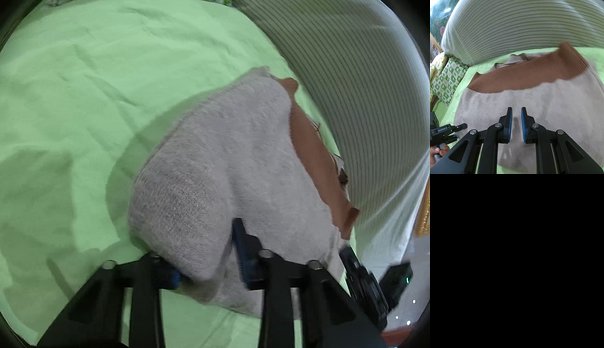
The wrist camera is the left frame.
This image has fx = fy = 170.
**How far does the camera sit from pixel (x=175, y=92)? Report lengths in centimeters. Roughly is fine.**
Depth: 13 centimeters.

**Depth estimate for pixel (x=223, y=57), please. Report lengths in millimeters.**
Around 170 millimeters.

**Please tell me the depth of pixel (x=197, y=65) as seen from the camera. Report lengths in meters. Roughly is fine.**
It's 0.15 meters away.

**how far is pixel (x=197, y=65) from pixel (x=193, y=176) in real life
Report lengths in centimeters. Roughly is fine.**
I'd say 14 centimeters.

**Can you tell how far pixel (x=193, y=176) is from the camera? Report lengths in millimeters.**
It's 82 millimeters away.

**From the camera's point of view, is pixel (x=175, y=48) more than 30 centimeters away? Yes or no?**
no

